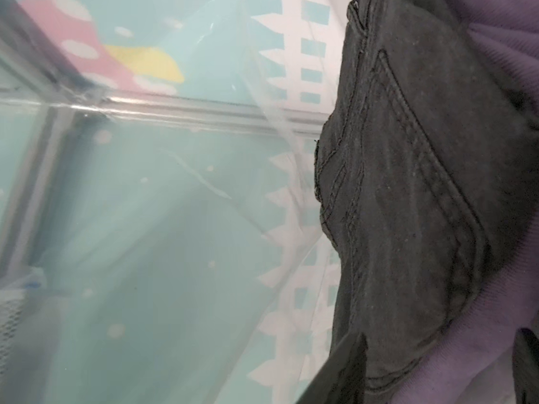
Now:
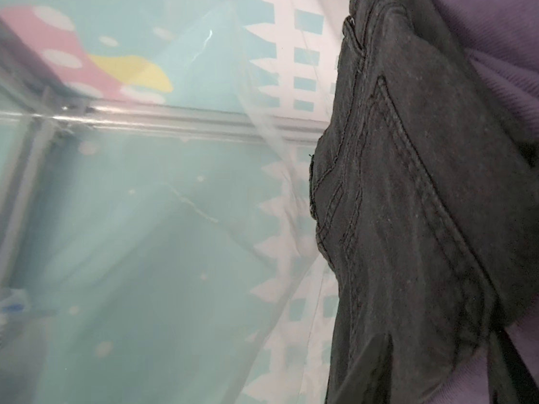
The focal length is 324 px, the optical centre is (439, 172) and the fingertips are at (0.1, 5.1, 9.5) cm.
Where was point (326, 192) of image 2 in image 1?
[330, 174]
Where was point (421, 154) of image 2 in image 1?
[418, 115]
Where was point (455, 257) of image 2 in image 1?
[449, 207]
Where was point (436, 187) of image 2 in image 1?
[432, 144]
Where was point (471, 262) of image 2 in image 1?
[464, 210]
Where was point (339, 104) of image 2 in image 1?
[343, 88]
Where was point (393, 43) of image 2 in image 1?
[393, 14]
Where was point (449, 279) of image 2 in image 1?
[444, 228]
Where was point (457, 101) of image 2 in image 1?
[449, 57]
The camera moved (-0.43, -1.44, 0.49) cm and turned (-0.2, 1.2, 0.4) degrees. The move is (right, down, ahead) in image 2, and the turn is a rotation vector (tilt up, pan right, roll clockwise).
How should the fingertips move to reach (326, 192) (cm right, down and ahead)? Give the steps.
Match in image 1: (330, 174)
Lens distortion: small
Without the rotation = (330, 174) rotated by (0.2, -1.2, -0.4) degrees = (322, 174)
Parallax in y = 174 - 192 = -18 px
Pixels from centre = 174 - 172 = 2 px
Depth = (focal length * move down - pixels from centre * move ahead) / parallax = (324 * (-1.44) - 2 * 0.49) / (-18) = (-466.56 - 0.98) / (-18) = -467.54 / (-18) = 26.0 cm
Right of the camera = (x - centre x) * depth / focal length = (326 - 439) * 26.0 / 324 = -9.1 cm
Down from the camera = (y - centre y) * depth / focal length = (192 - 172) * 26.0 / 324 = 1.6 cm
Offset = (right, down, depth) - fingertips = (-9.1, 1.6, 26.0) - (0.1, 5.1, 9.5) = (-9.2, -3.5, 16.5) cm
Is that point where the fingertips would close? no
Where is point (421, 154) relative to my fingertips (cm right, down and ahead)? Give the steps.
Match in image 1: (418, 115)
Lens distortion: small
Without the rotation = (418, 115) rotated by (0.2, -1.2, -0.4) degrees = (411, 114)
Parallax in y = 114 - 154 = -40 px
Pixels from centre = 114 - 172 = -58 px
Depth = (focal length * move down - pixels from centre * move ahead) / parallax = (324 * (-1.44) - (-58) * 0.49) / (-40) = (-466.56 - (-28.42)) / (-40) = -438.14 / (-40) = 11.0 cm
Right of the camera = (x - centre x) * depth / focal length = (421 - 439) * 11.0 / 324 = -0.6 cm
Down from the camera = (y - centre y) * depth / focal length = (154 - 172) * 11.0 / 324 = -0.6 cm
Offset = (right, down, depth) - fingertips = (-0.6, -0.6, 11.0) - (0.1, 5.1, 9.5) = (-0.7, -5.7, 1.5) cm
Is that point where the fingertips would close? no
